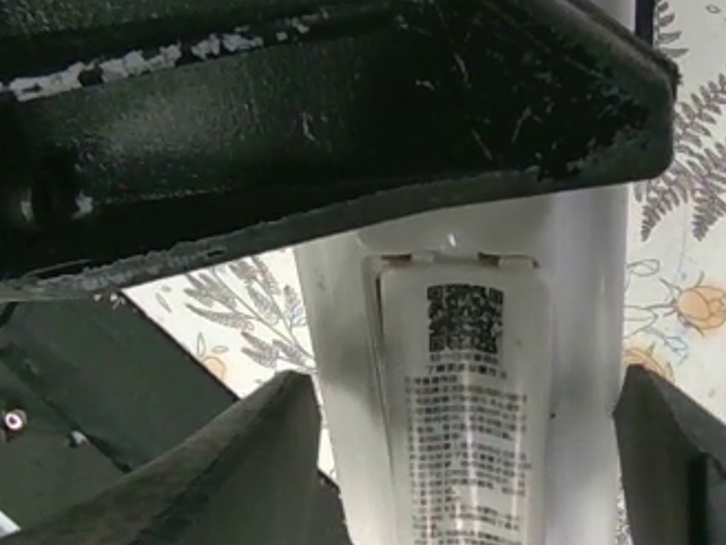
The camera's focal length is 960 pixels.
distance camera to the point at (187, 395) (millimeters): 404
true distance the point at (443, 530) to the point at (116, 448) (millimeters): 289
the point at (116, 448) z-depth (millimeters): 417
the point at (587, 464) z-depth (millimeters): 153
the point at (443, 530)/the point at (401, 96) farther from lens: point at (443, 530)
lens-to-point at (122, 275) distance (millimeters): 113
